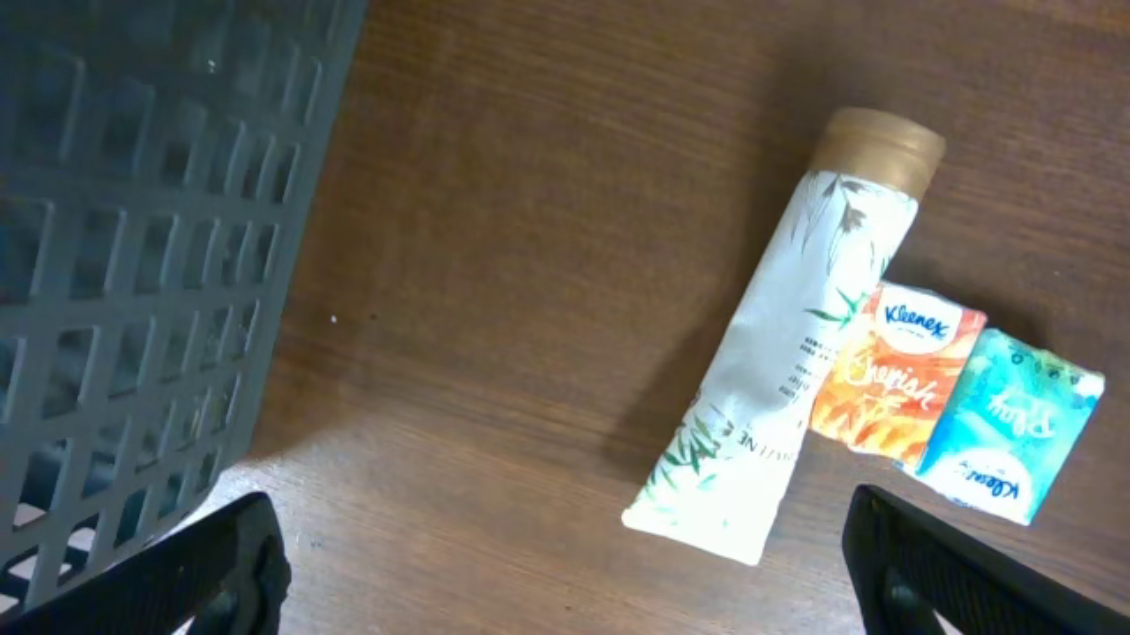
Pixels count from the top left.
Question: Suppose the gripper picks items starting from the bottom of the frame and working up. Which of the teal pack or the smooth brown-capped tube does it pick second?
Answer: The smooth brown-capped tube.

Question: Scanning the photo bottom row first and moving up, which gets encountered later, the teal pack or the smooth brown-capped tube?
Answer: The smooth brown-capped tube.

